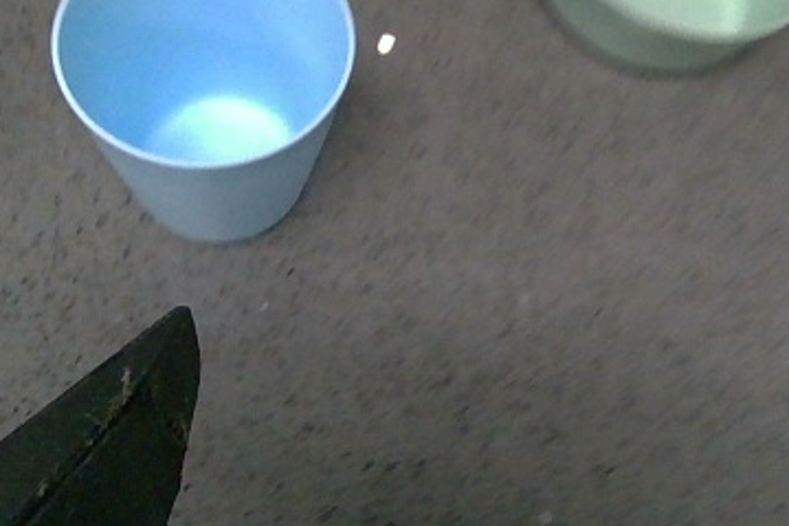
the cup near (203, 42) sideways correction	left 93 millimetres
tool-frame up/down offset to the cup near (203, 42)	down 43 millimetres
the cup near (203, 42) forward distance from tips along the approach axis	178 millimetres
